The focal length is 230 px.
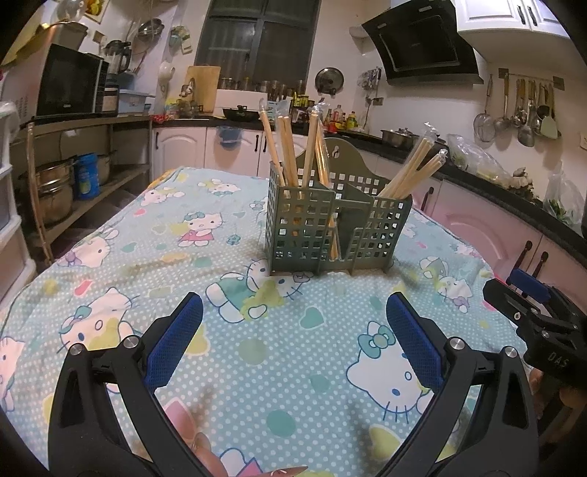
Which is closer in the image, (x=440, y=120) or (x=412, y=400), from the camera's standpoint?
(x=412, y=400)

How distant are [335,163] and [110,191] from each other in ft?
3.590

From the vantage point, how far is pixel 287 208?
0.233m

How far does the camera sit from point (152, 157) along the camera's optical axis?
1.341m

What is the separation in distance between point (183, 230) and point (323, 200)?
0.214 m

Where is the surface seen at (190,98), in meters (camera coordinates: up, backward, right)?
(1.137, -1.506, -0.858)

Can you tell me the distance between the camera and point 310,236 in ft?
0.833

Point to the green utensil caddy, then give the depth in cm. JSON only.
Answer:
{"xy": [330, 228], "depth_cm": 25.4}

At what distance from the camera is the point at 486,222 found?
1.462 feet

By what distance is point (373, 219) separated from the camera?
26.2 centimetres

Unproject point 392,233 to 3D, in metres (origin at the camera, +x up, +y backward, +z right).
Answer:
(0.001, -0.282, 0.133)

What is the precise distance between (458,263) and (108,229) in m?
0.615

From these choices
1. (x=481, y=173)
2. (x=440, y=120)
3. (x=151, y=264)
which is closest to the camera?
(x=151, y=264)

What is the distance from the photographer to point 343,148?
0.286 metres

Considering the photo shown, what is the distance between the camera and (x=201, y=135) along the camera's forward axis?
4.556 ft

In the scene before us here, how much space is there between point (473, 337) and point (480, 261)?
240mm

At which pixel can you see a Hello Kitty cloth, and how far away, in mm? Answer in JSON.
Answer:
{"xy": [154, 257], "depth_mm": 243}

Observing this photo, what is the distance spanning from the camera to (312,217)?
244 millimetres

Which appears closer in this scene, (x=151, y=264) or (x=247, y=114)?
(x=151, y=264)
